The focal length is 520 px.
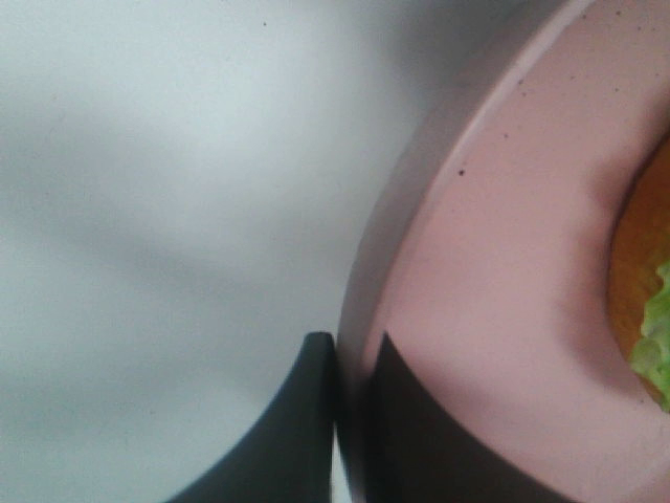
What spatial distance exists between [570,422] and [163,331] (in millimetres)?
141

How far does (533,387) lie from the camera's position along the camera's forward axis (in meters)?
0.150

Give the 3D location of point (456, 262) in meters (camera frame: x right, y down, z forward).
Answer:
(0.029, 0.007, 0.126)

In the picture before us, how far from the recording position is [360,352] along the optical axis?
0.095 m

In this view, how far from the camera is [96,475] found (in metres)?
0.209

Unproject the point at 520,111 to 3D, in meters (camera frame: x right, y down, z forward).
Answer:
(0.041, -0.026, 0.115)

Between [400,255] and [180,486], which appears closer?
[400,255]

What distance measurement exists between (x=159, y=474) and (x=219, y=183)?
129 mm

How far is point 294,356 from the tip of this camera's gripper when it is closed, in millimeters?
110

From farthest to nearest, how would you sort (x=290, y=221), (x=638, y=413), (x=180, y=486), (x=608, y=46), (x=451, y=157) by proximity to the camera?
(x=180, y=486) → (x=290, y=221) → (x=638, y=413) → (x=608, y=46) → (x=451, y=157)

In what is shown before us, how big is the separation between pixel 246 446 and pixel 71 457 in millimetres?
164

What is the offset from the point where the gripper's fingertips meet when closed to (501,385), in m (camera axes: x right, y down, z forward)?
(0.046, 0.011, 0.025)

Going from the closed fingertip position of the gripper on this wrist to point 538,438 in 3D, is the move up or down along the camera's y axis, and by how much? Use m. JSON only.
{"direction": "down", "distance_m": 0.028}

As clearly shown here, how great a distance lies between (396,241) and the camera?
8.8 centimetres

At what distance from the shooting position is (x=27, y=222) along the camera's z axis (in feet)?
0.534

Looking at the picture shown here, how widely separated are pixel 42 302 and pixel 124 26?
9.2 centimetres

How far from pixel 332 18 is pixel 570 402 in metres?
0.142

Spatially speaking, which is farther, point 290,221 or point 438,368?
point 290,221

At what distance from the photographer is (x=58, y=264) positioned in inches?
6.74

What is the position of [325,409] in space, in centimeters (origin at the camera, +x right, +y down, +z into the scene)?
(-0.2, 3.1, 9.3)

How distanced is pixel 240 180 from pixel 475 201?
0.093m

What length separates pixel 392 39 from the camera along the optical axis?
0.617 feet

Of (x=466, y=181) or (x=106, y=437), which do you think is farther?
(x=106, y=437)

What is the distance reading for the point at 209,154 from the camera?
177mm

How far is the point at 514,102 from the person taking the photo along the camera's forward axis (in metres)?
0.113

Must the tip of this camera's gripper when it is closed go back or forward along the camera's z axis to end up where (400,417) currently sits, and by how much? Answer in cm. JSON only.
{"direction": "back", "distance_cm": 4.0}

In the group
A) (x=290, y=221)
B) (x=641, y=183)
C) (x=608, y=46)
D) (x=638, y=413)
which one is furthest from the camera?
(x=290, y=221)
